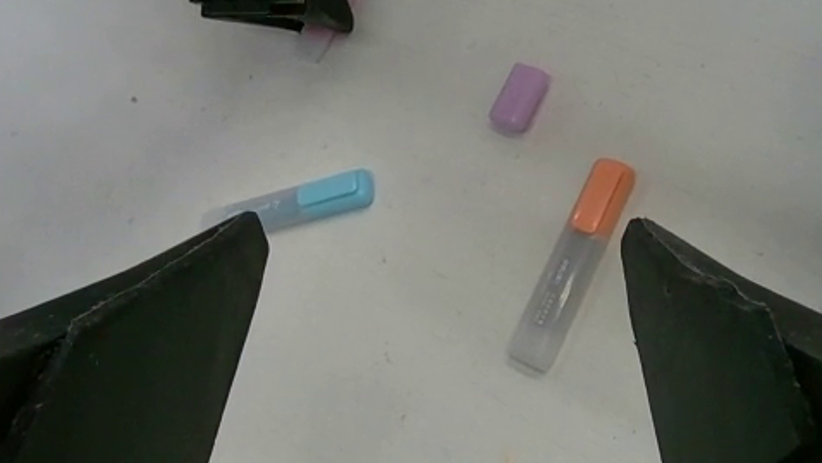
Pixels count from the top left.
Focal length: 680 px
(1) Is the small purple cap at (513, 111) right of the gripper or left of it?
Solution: Right.
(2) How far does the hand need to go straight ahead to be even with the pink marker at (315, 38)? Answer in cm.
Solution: 29.5 cm.
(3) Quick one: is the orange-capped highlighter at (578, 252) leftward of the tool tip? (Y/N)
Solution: N.
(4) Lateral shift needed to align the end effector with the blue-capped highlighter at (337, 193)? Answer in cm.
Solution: Left: 7.5 cm.
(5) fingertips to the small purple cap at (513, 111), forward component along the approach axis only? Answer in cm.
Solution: 19.3 cm.
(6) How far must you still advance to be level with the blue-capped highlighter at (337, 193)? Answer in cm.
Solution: 16.2 cm.
